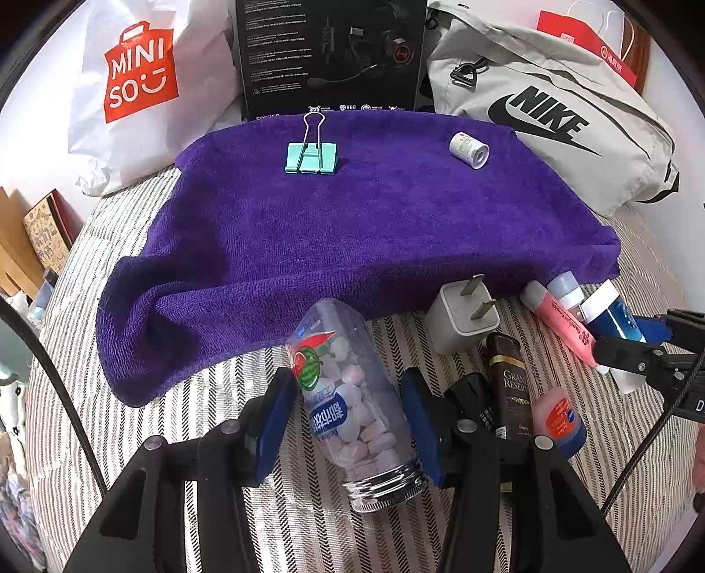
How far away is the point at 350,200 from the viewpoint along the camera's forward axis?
18.4cm

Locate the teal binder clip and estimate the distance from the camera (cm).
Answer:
(312, 154), 19.5 cm

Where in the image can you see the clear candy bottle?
[357, 410]

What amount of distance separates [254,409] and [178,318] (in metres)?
0.06

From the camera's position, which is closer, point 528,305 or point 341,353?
point 341,353

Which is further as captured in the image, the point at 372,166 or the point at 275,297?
the point at 372,166

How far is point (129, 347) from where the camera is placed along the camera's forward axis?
85 millimetres

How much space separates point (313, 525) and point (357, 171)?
0.24 meters

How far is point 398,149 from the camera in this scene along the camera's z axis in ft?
0.76

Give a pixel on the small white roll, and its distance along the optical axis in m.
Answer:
[469, 150], 0.206 m

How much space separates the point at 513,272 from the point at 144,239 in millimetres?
267

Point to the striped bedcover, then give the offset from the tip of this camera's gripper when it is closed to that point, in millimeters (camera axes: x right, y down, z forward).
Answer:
(176,423), offset (-87, 25, -23)

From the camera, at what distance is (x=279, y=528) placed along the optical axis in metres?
0.09

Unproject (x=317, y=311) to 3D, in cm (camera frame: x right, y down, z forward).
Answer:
(-1.2, 0.2, 10.2)

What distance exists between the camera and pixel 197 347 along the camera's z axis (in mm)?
118

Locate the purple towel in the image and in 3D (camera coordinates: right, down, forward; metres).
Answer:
(353,229), at (0.003, -0.048, 0.168)

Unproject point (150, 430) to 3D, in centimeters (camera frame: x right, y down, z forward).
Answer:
(-10.5, 6.6, 10.3)

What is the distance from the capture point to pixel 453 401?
0.368 feet

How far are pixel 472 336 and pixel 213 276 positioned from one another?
0.14 meters

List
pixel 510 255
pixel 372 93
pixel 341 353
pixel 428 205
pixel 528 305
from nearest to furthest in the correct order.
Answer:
1. pixel 341 353
2. pixel 510 255
3. pixel 528 305
4. pixel 428 205
5. pixel 372 93

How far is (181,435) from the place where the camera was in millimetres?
105

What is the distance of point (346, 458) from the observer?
3.21 inches
